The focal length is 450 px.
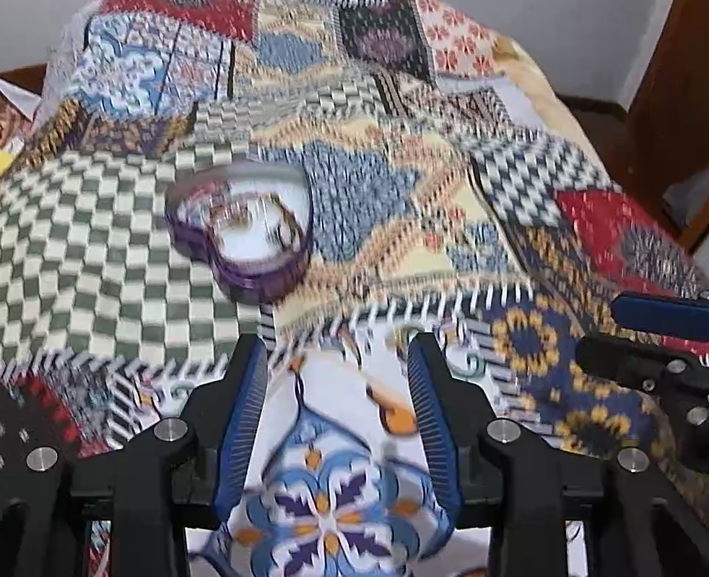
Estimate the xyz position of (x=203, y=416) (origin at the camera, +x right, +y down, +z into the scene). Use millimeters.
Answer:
(-31, 27, 86)

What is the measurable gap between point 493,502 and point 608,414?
0.534ft

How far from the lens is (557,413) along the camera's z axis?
19.8 centimetres

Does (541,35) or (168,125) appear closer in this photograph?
(168,125)

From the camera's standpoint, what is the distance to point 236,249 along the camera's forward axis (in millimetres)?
267

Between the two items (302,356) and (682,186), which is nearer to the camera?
(302,356)

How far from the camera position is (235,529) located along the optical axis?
0.507ft

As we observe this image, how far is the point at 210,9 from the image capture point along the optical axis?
556 millimetres

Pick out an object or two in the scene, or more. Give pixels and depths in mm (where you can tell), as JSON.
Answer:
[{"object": "purple heart-shaped jewelry box", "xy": [242, 231], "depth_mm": 274}, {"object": "patchwork quilt", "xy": [411, 116]}]

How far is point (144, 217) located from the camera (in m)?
0.287

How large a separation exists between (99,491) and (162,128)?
0.410 meters

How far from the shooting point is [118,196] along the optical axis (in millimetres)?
285

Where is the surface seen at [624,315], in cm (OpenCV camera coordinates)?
(12.7, 1.6, 18.2)

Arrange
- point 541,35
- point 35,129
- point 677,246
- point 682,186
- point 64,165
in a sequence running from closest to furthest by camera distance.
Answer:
point 64,165 < point 677,246 < point 35,129 < point 682,186 < point 541,35

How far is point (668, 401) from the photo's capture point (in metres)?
0.121

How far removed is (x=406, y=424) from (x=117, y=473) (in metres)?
0.146

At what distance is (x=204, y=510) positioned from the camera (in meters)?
0.066

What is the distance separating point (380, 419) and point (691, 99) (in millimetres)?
2106
